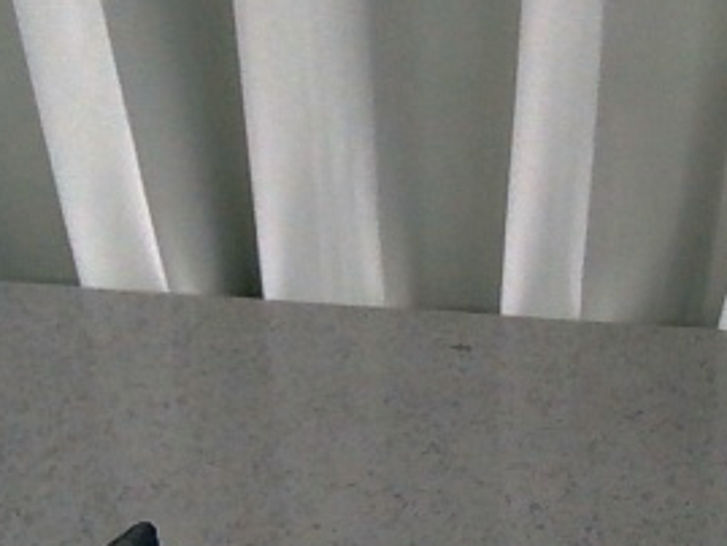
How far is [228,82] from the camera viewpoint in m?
0.661

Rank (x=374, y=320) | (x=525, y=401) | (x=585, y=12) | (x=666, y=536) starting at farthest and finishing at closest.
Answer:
(x=374, y=320) → (x=525, y=401) → (x=585, y=12) → (x=666, y=536)

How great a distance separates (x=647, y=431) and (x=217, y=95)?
1.051 ft

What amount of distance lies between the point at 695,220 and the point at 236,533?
33.0 cm

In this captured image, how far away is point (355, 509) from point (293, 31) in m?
0.256

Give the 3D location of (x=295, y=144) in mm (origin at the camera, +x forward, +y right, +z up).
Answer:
(635, -37, 73)

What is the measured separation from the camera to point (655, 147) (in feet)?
1.983

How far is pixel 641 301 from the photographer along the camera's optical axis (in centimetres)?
65.9

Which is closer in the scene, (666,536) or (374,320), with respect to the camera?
(666,536)

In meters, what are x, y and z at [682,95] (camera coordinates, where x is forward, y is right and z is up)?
(0.591, 0.178, 0.099)

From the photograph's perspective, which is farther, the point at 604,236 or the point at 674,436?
the point at 604,236

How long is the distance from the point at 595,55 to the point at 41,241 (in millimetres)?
394

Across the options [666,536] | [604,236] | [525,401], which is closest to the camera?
[666,536]

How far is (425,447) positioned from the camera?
55.8cm

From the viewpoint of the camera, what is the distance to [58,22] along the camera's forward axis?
2.036ft

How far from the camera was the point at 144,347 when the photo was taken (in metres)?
0.662

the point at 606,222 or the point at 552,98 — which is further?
the point at 606,222

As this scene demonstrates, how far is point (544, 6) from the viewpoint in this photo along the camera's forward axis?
55.9 centimetres

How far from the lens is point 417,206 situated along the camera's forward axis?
2.186 ft

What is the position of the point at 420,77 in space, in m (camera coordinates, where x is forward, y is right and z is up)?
(0.624, 0.034, 0.111)

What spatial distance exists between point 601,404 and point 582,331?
3.08 inches

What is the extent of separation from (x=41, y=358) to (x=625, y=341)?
34.6 centimetres

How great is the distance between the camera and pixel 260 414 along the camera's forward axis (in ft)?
1.949
